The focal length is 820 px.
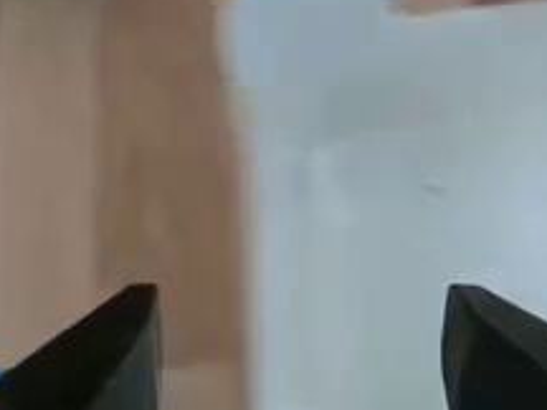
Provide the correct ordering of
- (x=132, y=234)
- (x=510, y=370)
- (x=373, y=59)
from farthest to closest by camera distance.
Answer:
1. (x=132, y=234)
2. (x=373, y=59)
3. (x=510, y=370)

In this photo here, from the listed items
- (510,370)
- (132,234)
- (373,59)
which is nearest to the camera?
(510,370)

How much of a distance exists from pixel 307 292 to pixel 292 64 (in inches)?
2.68

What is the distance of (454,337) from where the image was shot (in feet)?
0.330

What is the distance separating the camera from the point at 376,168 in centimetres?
26.2

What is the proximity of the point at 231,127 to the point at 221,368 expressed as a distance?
0.275ft

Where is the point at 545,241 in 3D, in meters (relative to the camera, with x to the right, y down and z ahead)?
(0.079, 0.011, 0.244)

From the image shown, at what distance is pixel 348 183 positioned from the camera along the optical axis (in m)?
0.261

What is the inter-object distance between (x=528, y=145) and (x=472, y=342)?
17.6cm

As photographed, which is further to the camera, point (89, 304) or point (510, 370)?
point (89, 304)

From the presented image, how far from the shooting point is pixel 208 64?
296 millimetres

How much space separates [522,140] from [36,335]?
0.543ft

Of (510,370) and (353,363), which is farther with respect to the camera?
(353,363)

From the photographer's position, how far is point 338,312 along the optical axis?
245 mm

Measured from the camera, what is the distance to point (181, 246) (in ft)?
0.874

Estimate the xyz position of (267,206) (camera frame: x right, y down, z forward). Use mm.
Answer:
(-2, 0, 219)

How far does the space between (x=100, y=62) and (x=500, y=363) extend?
0.805 ft

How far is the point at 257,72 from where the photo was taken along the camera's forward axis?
0.687 ft

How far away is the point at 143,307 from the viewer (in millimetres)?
95

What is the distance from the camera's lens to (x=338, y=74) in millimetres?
240

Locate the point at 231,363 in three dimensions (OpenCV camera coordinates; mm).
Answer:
(-13, 47, 246)

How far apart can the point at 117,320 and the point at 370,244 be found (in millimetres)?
168
